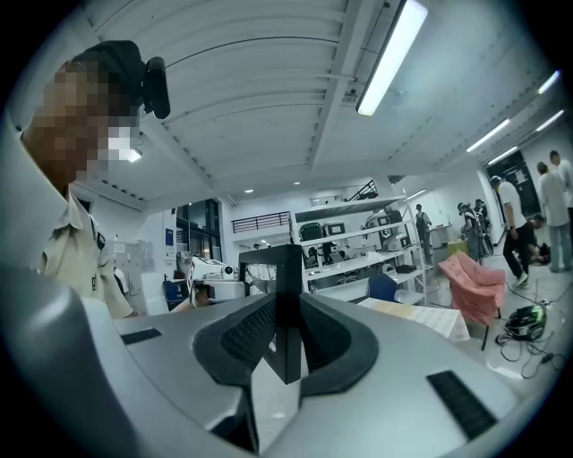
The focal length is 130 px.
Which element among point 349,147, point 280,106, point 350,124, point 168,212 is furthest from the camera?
point 168,212

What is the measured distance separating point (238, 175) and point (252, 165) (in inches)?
14.70

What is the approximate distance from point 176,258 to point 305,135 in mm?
4306

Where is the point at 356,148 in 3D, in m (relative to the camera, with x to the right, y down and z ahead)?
(1.262, -1.495, 2.116)

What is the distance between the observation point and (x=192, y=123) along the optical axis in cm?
114.7

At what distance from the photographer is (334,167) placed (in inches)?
99.67

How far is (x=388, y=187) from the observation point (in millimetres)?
2487

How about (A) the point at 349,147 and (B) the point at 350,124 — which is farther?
(A) the point at 349,147

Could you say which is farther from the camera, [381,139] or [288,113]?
[381,139]

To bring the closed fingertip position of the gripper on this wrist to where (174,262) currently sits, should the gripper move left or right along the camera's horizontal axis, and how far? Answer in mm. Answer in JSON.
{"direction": "left", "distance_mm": 3144}

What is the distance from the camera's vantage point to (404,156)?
229.2 centimetres

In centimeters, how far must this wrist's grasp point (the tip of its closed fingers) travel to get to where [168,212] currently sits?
440.8

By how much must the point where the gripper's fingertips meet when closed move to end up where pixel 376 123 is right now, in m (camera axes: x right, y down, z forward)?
(1.361, -1.670, 1.437)

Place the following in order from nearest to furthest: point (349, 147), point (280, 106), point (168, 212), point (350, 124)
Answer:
1. point (280, 106)
2. point (350, 124)
3. point (349, 147)
4. point (168, 212)

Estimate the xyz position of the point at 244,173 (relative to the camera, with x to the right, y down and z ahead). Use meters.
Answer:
(-0.811, -1.063, 2.387)

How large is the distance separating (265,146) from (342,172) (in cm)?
161.1

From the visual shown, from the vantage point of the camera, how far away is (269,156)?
2.07 metres

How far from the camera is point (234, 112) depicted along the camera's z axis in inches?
46.42

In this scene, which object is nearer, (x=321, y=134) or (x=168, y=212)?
(x=321, y=134)

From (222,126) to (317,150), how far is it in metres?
1.36

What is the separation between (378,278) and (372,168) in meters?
2.35

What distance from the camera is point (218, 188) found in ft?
7.71

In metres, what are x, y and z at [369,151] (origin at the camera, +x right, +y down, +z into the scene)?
(1.592, -1.525, 2.211)

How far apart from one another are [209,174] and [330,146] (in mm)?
2202

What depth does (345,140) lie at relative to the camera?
1.93 meters

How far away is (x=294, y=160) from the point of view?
228.8cm
